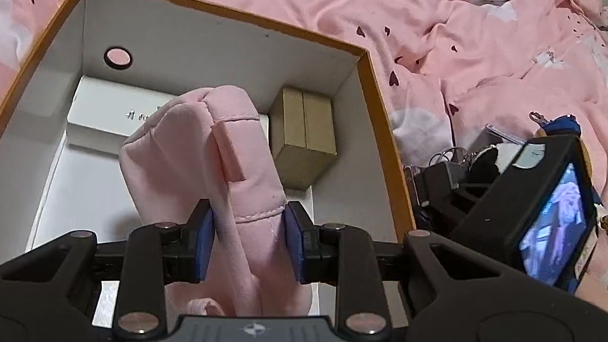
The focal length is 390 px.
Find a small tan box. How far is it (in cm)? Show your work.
Position in the image: (302, 136)
Edge pixels: (297, 88), (307, 187)
Apparent size = sqrt((307 - 297)^2 + (187 - 88)^2) = 100 px
Real size: about 8.0 cm
Depth = focal length * real size / apparent size = 390 * 8.0 / 100 = 31.2 cm
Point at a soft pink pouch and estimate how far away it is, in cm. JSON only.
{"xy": [204, 146], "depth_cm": 14.0}
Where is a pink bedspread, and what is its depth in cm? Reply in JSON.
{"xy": [478, 31], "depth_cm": 52.3}
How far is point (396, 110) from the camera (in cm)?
34.2
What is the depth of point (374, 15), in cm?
40.6
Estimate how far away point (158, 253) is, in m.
0.087
